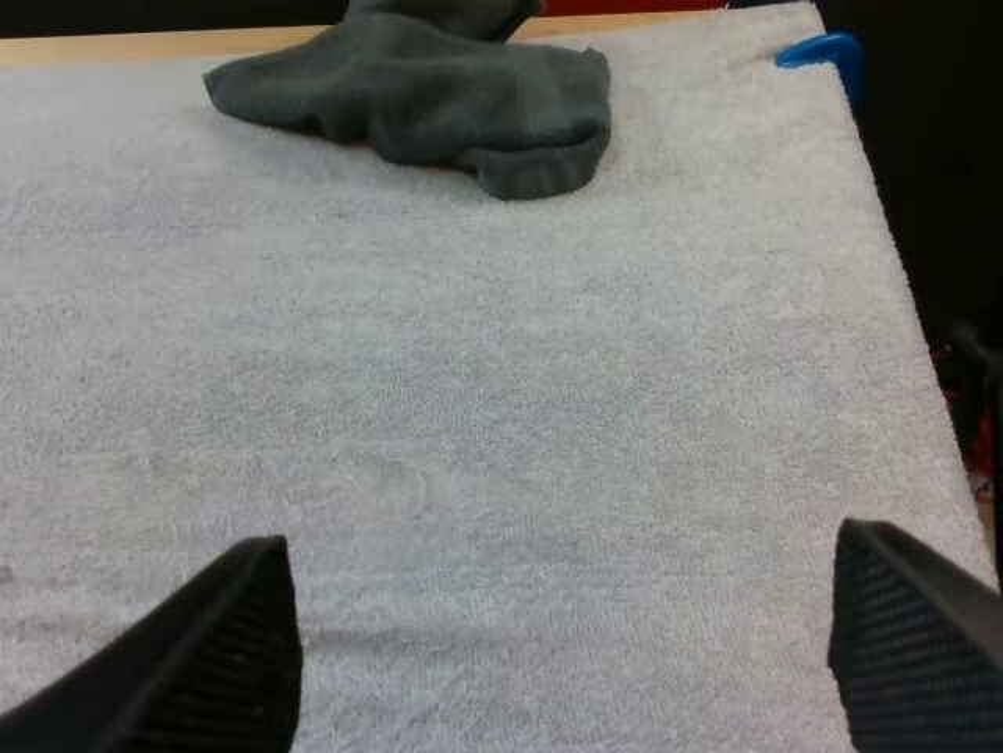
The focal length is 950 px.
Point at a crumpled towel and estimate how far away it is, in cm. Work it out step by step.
Position in the image: (431, 87)
Edges: (212, 100), (608, 100)
Apparent span = 608 - 212 = 396 px
True span ≈ 25.3 cm
Distance = focal length · true span / apparent span = 950 · 25.3 / 396 = 60.7 cm
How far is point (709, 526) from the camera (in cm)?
38.6
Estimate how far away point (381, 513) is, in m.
0.40
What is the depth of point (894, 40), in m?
0.90
